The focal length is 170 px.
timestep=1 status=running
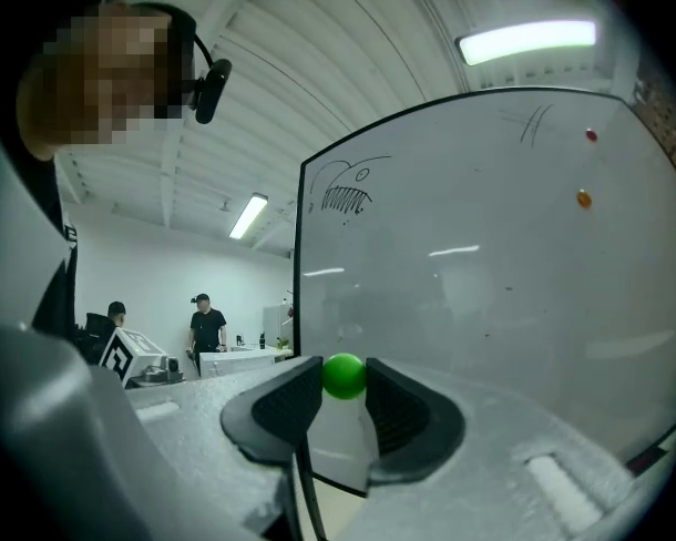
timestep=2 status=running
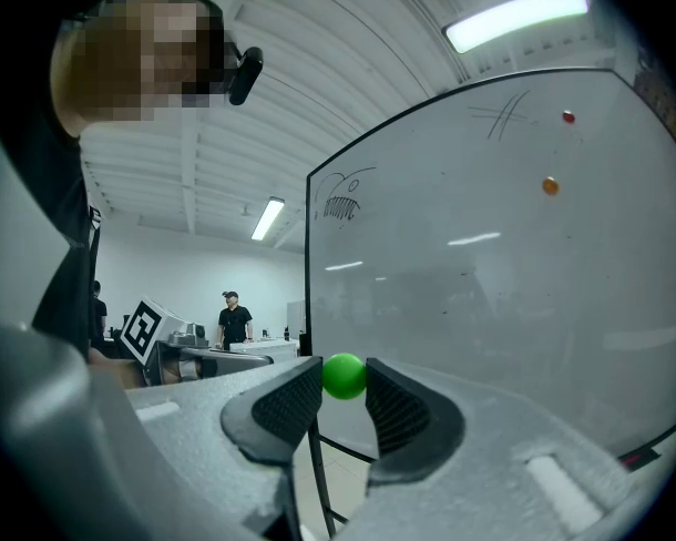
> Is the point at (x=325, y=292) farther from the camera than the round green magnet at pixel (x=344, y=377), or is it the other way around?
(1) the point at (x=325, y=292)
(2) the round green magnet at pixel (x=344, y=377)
1
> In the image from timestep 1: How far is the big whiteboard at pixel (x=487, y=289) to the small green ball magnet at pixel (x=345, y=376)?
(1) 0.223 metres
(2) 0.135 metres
1
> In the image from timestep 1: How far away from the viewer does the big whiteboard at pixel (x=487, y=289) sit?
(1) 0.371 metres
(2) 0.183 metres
2
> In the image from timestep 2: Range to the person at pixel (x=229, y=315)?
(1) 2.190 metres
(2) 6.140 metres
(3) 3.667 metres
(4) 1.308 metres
1
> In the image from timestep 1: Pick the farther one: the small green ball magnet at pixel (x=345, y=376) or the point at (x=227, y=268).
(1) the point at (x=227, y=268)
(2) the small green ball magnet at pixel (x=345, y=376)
1
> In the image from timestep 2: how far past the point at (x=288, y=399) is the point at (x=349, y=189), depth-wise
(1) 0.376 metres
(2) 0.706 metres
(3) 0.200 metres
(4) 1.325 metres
1
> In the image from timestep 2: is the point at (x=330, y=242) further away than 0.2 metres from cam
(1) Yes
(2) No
1
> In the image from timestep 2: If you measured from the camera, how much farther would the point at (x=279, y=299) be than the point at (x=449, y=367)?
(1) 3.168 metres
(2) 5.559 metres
1
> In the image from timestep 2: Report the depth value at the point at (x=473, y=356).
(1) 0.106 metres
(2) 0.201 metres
2
